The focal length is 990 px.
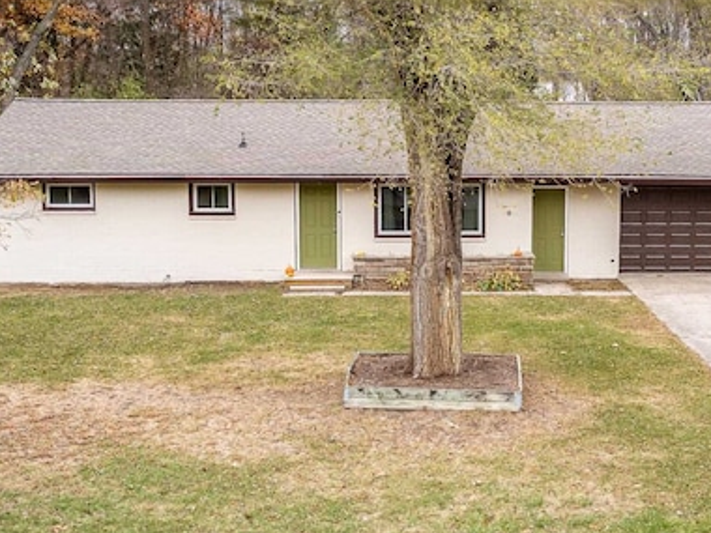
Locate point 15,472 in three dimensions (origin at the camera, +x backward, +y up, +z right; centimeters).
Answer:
(-851, -171, -280)

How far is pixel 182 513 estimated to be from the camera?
7.50 metres

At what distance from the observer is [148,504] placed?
7712mm

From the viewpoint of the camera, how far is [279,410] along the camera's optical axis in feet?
33.3

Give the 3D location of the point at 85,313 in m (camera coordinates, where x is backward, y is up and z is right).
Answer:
(-15.97, -0.73, -4.20)

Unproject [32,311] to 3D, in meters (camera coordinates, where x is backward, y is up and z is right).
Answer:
(-16.12, -0.71, -5.04)

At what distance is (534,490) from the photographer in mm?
7726

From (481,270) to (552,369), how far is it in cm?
644

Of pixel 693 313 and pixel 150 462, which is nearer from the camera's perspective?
pixel 150 462

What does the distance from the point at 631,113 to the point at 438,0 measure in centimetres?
1201

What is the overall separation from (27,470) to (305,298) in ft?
28.7

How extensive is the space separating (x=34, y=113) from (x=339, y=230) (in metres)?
6.93

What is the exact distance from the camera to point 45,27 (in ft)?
100

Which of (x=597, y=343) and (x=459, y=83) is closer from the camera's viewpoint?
(x=459, y=83)

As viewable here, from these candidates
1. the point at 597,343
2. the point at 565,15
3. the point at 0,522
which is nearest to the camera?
the point at 0,522

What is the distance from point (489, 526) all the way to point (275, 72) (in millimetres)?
4857

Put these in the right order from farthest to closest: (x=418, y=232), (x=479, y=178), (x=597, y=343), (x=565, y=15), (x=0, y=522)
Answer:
1. (x=479, y=178)
2. (x=597, y=343)
3. (x=418, y=232)
4. (x=565, y=15)
5. (x=0, y=522)

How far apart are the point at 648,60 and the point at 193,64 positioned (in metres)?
30.2

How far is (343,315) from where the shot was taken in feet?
50.6

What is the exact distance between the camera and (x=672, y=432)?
29.8 ft

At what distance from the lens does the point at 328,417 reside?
9.84 metres

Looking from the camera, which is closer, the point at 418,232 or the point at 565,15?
the point at 565,15

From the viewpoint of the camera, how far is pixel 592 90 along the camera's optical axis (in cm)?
1088
